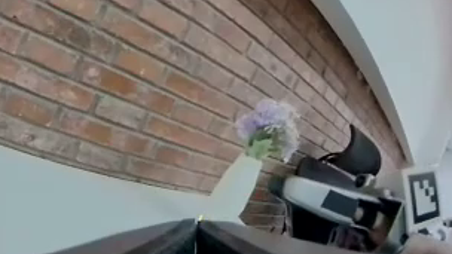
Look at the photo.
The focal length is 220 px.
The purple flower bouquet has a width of 11.4 centimetres.
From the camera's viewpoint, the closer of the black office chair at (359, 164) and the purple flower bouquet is the purple flower bouquet.
